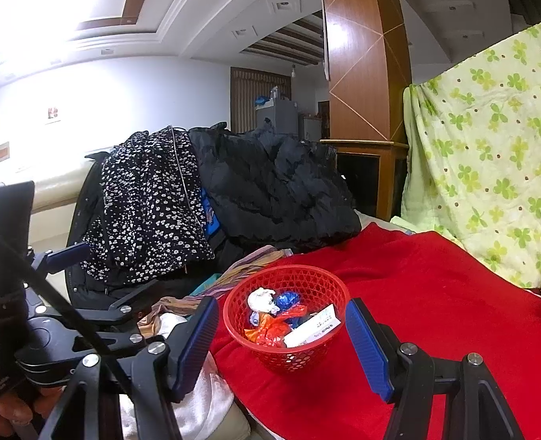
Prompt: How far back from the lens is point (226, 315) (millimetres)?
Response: Roughly 416 millimetres from the viewpoint.

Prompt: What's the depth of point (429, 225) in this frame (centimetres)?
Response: Looks like 101.6 centimetres.

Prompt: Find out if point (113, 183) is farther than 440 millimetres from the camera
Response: yes

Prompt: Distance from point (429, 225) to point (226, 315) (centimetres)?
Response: Around 106.4 centimetres, point to point.

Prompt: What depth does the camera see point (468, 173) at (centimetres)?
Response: About 83.5 centimetres.

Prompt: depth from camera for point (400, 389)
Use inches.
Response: It's roughly 2.6 inches from the lens.

